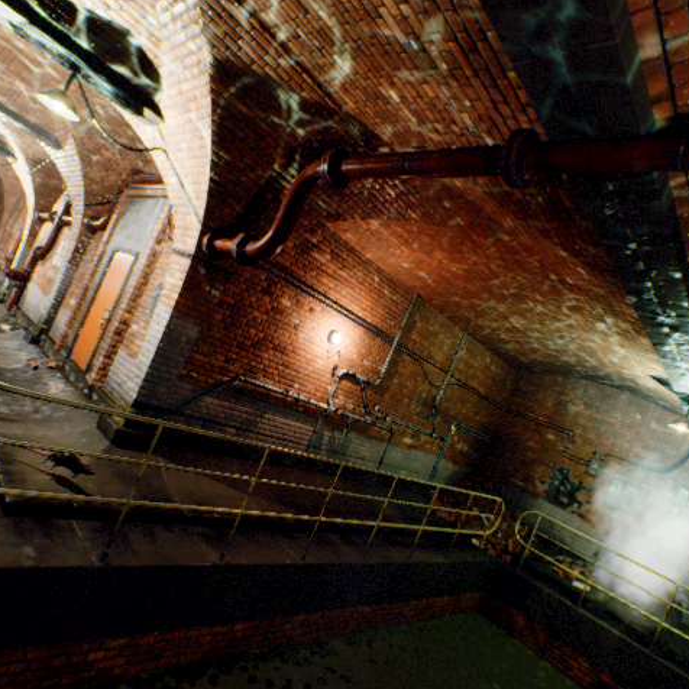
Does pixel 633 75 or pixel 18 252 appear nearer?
pixel 633 75

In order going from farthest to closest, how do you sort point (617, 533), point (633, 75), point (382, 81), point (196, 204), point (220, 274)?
point (617, 533) → point (220, 274) → point (196, 204) → point (382, 81) → point (633, 75)

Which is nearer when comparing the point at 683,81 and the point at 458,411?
the point at 683,81

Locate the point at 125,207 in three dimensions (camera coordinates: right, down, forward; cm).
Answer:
(-415, -256, 886)

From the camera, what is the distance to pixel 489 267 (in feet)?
23.8

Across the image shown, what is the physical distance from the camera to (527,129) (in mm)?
3289

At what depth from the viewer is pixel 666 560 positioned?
971 cm

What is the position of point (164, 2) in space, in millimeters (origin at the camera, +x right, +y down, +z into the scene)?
(-1580, -2982, 4193)

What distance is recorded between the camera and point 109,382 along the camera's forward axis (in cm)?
703

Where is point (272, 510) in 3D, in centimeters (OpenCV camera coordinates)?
(-105, 244, 664)

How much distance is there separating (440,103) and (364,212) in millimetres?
2484

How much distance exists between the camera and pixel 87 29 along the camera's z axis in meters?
4.77

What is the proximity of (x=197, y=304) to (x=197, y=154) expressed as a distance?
1.83 metres

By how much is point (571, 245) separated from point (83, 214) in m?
9.16

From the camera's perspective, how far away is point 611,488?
1080 centimetres

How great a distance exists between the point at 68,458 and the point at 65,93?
3.95 m

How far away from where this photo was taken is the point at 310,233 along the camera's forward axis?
741cm

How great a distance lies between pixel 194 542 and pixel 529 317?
7.05 metres

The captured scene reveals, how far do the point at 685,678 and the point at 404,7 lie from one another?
10.2 meters

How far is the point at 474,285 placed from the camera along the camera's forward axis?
8.35 meters

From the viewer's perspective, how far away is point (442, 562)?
811cm

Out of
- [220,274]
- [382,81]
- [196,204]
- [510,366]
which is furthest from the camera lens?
[510,366]

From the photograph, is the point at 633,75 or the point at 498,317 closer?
the point at 633,75
